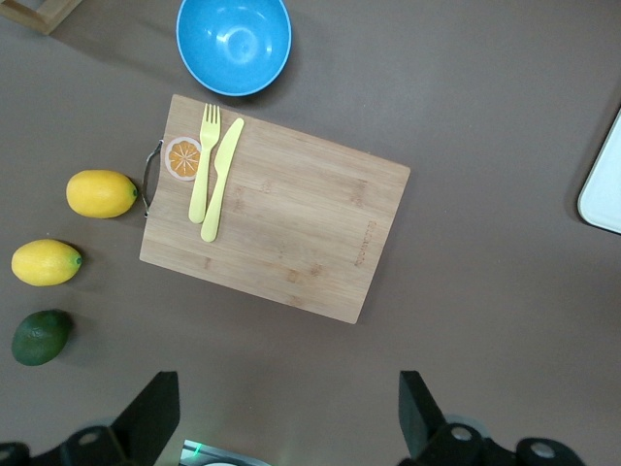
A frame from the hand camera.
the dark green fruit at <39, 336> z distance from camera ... 0.525 metres
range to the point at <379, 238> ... 0.524 metres
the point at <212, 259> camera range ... 0.537 metres
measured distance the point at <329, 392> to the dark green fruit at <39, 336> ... 0.430 metres
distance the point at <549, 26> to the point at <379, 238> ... 0.343 metres
